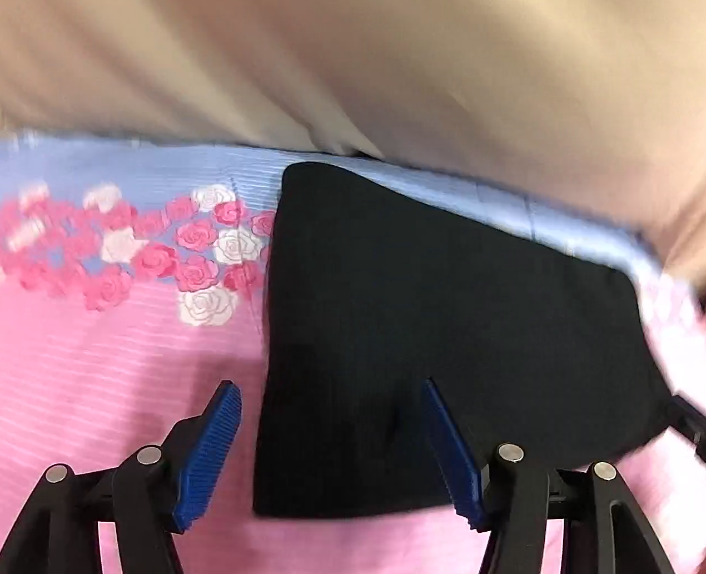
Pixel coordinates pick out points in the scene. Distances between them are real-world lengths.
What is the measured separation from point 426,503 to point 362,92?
0.281 metres

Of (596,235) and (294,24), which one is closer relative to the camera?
(294,24)

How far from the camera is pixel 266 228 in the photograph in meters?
0.260

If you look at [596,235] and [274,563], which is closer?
[274,563]

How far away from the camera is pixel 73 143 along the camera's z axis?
279mm

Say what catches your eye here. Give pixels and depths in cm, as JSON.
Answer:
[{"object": "pink bedsheet", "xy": [53, 370], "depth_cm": 13.9}, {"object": "black pants", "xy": [443, 326], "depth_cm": 20.0}]

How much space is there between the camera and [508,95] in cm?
22.3

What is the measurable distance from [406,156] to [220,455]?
303mm

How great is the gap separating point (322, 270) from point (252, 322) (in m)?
0.053

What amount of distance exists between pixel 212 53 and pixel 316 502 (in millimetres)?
315

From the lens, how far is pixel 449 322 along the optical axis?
20.3 centimetres

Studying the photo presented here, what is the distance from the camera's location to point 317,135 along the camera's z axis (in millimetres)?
300

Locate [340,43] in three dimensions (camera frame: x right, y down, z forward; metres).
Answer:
(-0.006, -0.173, 0.199)

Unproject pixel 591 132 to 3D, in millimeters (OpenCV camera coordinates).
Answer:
(226, -146, 243)

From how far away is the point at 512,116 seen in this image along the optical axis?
0.243m

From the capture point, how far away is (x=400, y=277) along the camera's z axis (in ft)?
0.695

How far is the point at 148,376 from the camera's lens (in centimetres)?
15.9

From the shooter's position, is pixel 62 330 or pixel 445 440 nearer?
pixel 445 440
